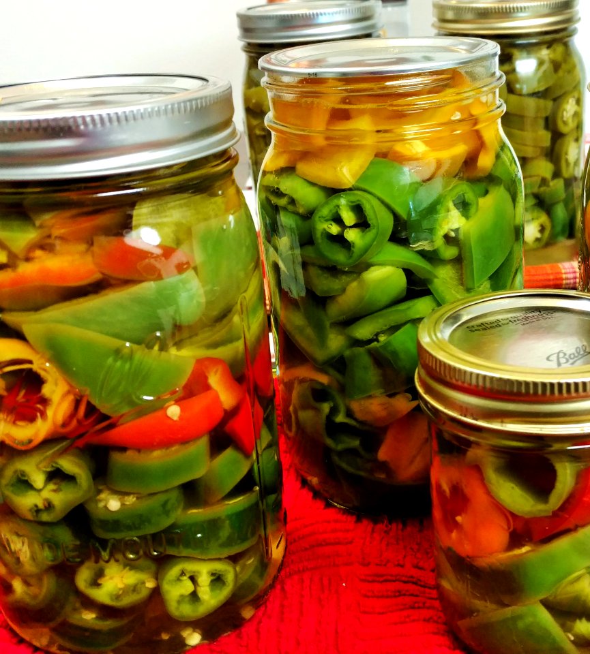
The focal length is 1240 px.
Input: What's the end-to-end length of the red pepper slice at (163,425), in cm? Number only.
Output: 4.9
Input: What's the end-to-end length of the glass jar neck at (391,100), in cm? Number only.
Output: 7.9
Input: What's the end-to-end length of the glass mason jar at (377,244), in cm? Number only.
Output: 16.8
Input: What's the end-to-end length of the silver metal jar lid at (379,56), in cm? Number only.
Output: 8.9
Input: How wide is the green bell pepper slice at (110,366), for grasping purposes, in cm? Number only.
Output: 2.3
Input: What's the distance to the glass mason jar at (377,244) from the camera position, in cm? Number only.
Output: 42.9
